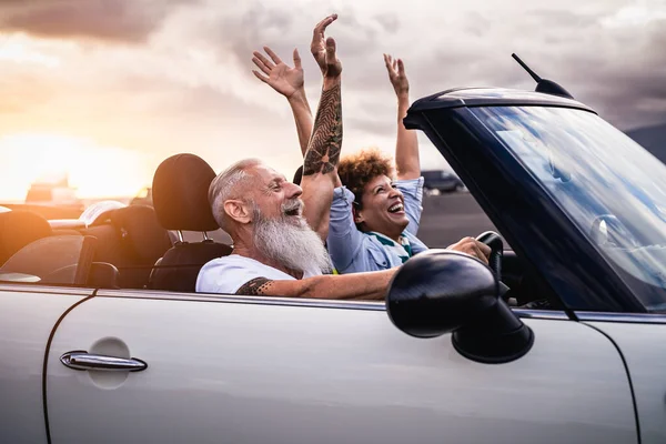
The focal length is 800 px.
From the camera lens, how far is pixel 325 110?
344 centimetres

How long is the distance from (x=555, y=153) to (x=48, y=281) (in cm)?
164

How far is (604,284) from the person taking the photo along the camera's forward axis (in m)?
1.80

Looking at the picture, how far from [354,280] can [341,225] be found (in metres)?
1.28

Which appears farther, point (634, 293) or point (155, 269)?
point (155, 269)

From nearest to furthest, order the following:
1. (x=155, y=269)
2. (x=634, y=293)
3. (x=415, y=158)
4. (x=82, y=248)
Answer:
(x=634, y=293), (x=82, y=248), (x=155, y=269), (x=415, y=158)

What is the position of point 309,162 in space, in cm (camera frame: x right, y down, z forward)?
(-11, -27, 357)

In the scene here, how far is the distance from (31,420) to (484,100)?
4.88 ft

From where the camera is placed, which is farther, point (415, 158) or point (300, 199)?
point (415, 158)

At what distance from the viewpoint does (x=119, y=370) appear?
81.6 inches

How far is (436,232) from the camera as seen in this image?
24.5 meters

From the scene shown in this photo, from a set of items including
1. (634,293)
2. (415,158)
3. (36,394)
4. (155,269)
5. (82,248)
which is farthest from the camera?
(415,158)

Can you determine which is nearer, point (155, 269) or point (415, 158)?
point (155, 269)

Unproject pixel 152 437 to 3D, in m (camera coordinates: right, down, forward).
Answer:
(-0.45, 0.54, 2.00)

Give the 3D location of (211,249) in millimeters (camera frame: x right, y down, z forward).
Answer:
(-540, 121, 3555)

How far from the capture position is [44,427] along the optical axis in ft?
7.07

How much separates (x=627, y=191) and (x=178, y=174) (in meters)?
1.82

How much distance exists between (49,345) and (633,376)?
4.93ft

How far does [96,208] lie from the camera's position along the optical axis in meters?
5.52

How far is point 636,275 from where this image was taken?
182 centimetres

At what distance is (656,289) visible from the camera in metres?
1.83

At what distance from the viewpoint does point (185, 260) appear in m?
3.37

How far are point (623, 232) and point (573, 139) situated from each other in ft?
1.07
